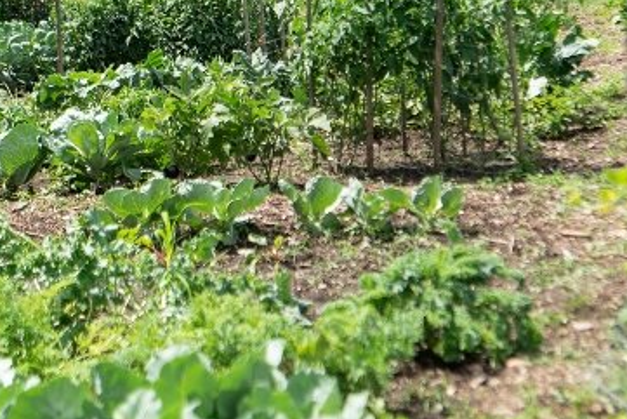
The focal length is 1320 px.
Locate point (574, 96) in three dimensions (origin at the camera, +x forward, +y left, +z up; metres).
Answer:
(8.75, -1.75, 0.76)

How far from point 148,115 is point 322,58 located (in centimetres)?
111

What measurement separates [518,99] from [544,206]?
1.03m

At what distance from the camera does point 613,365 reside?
13.4 ft

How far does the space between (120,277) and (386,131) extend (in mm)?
3332

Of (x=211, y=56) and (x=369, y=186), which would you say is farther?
(x=211, y=56)

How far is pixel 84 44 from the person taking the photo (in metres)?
12.4

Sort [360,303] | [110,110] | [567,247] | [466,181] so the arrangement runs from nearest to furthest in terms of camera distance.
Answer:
[360,303]
[567,247]
[466,181]
[110,110]

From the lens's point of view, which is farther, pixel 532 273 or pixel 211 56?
pixel 211 56

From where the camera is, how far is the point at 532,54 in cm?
873

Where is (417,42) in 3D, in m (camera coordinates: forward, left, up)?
(7.44, -0.59, 0.95)

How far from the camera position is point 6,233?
642 cm

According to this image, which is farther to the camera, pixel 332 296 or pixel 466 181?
pixel 466 181

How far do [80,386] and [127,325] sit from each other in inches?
55.8

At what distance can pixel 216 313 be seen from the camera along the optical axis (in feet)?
15.0

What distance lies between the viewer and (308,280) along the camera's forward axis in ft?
18.6

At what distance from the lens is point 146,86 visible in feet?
32.6

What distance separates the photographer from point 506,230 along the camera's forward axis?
622cm

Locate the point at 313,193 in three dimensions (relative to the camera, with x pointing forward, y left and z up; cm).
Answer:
(626, 0, 7)

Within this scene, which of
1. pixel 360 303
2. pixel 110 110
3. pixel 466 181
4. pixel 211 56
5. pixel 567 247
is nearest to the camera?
pixel 360 303

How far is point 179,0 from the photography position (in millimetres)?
12010

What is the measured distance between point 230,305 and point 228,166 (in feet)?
11.2

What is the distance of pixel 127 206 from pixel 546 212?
204cm
